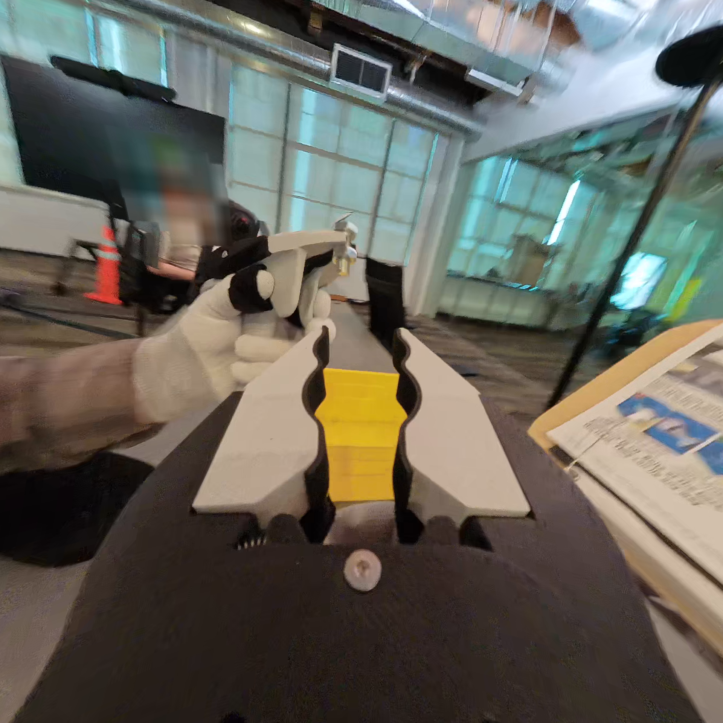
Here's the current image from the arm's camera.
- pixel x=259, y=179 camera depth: 174.0 inches.
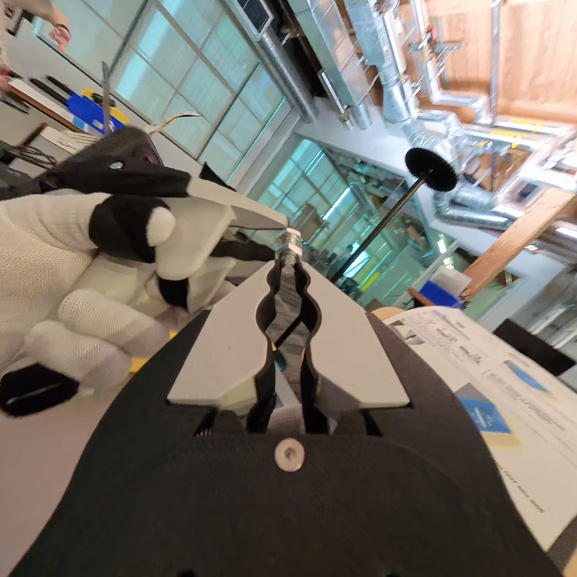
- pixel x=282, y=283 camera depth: 190.9 inches.
